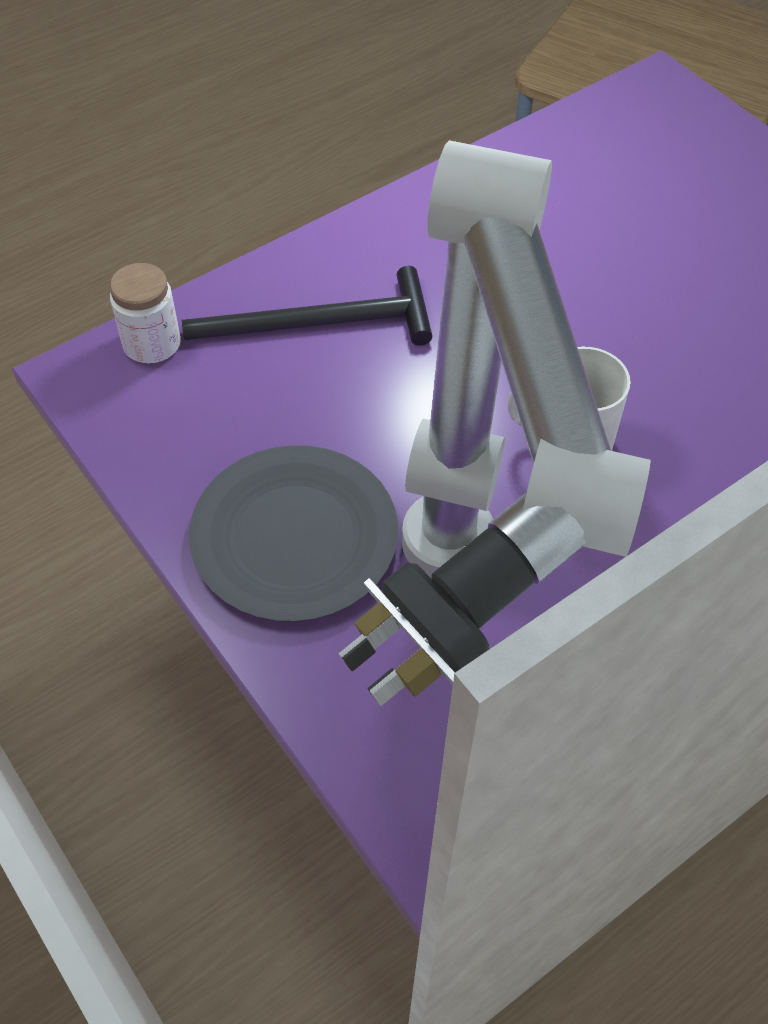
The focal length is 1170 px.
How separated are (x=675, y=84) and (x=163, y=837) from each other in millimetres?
1355

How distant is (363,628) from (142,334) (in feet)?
2.103

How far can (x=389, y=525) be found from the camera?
1268 millimetres

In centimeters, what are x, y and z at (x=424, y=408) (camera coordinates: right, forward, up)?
(4.7, 137.6, 12.1)

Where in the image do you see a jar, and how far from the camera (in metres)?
[144,313], 1.337 metres

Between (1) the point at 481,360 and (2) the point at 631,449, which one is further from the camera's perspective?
(2) the point at 631,449

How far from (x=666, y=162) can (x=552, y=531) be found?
960 millimetres

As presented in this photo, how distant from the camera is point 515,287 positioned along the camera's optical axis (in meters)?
0.879

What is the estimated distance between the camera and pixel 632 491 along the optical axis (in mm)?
838

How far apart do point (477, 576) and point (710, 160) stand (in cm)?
102.4

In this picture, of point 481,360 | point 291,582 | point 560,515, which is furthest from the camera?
point 291,582

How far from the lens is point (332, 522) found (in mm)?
1282

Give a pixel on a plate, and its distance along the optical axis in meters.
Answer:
(293, 532), 1.274 meters

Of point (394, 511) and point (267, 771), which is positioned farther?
point (267, 771)

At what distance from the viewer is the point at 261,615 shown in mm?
1204

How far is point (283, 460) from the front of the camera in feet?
4.321

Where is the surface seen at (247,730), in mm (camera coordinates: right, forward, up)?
(-219, 1882, -350)

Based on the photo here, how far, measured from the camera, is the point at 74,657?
6.403 ft

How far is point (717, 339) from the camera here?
1.440 meters
